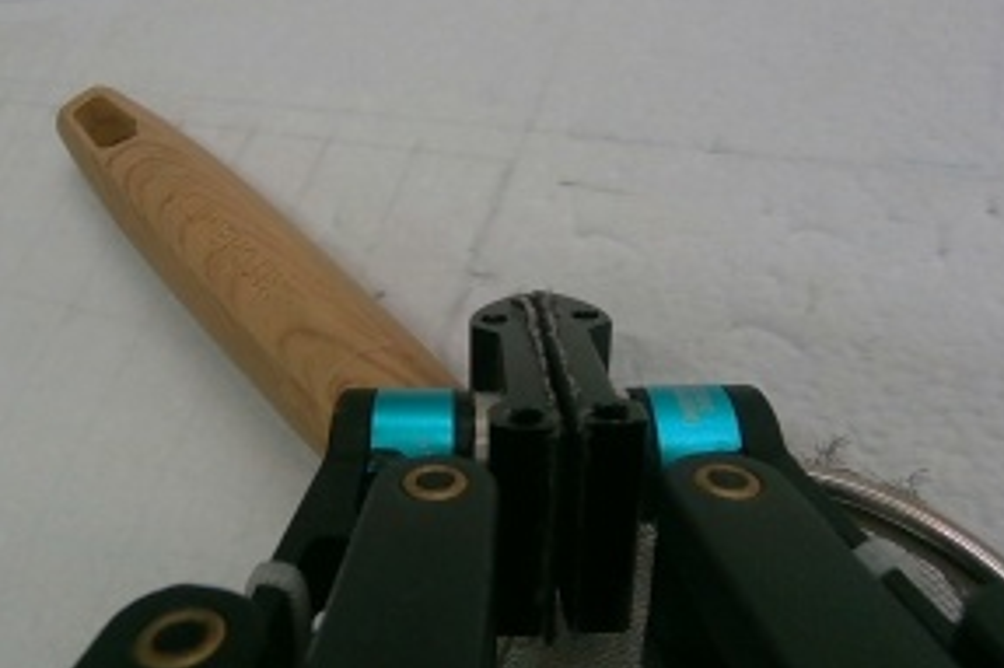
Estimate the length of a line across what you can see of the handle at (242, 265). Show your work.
Real span ≈ 2.2 cm
Opposite edges: (196, 314), (285, 220)
Apparent span = √((285 - 196)² + (314 - 220)²) = 129 px
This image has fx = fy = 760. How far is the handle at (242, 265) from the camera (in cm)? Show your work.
Depth = focal length · real span / apparent span = 760 · 2.2 / 129 = 13.0 cm
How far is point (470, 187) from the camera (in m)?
0.14
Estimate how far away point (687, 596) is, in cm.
6.6
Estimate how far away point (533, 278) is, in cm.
12.8
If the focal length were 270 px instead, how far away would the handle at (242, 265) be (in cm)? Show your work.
Depth = focal length · real span / apparent span = 270 · 2.2 / 129 = 4.6 cm
